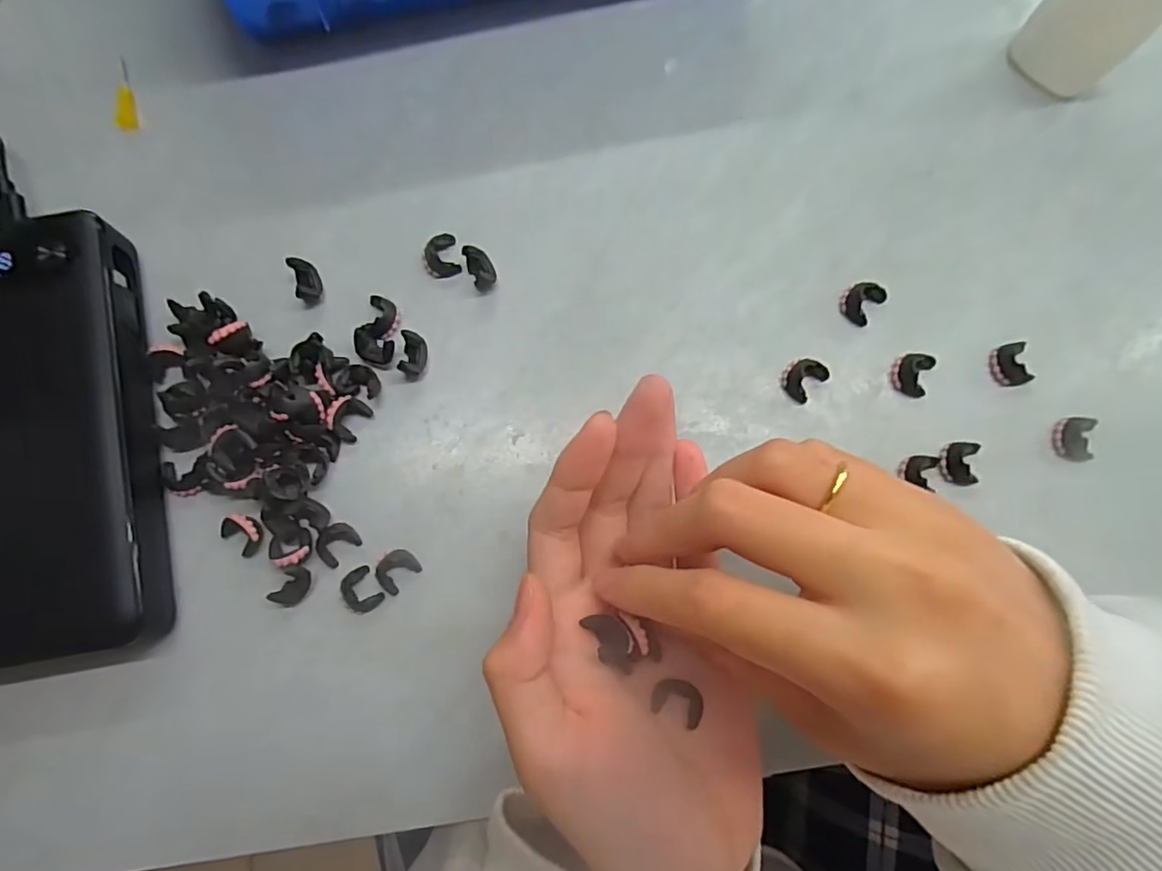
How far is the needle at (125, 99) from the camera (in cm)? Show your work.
Endpoints: (120, 59), (133, 131)
Actual size ~ 3.0 cm
Size in pixels = sqrt((133 - 120)**2 + (131 - 59)**2) = 73 px
Focal length ~ 600 px
Distance = focal length * actual size / size in pixels = 600 * 3.0 / 73 = 24.7 cm
